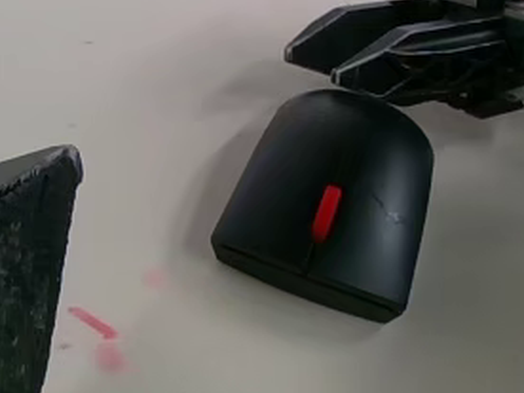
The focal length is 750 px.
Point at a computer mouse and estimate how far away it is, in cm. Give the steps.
Position in the image: (323, 215)
Edges: (245, 167), (421, 226)
Size in pixels = √((421 − 245)² + (226 − 167)²) = 186 px
Physical size ≈ 5.8 cm
Distance from the camera = focal length × physical size ÷ size in pixels = 750 × 5.8 ÷ 186 = 23.4 cm
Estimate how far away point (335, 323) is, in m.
0.213
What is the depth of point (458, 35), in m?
0.283
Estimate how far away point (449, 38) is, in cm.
28.1
